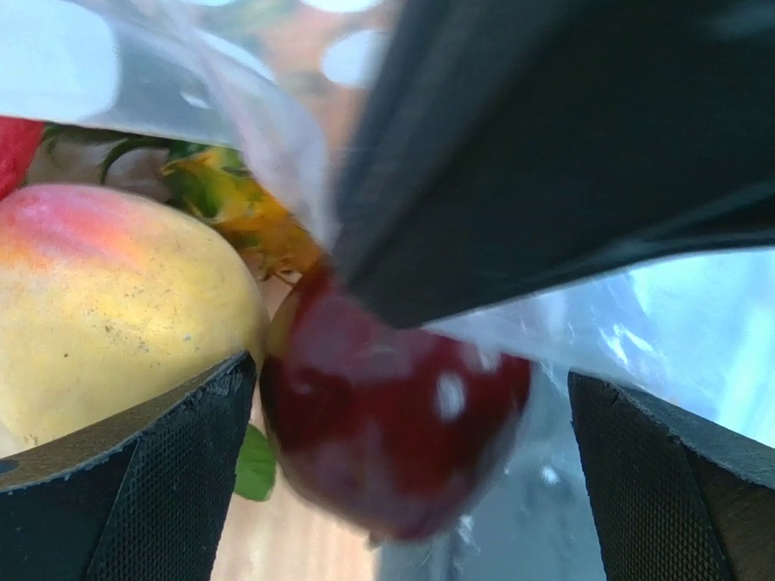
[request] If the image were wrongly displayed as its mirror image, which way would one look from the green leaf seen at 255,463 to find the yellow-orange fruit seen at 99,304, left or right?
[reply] right
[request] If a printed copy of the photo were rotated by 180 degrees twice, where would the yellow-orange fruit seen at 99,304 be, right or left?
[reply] left
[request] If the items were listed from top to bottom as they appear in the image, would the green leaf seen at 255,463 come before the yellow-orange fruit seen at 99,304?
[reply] no
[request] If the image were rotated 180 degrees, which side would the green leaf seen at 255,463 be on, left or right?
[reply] right
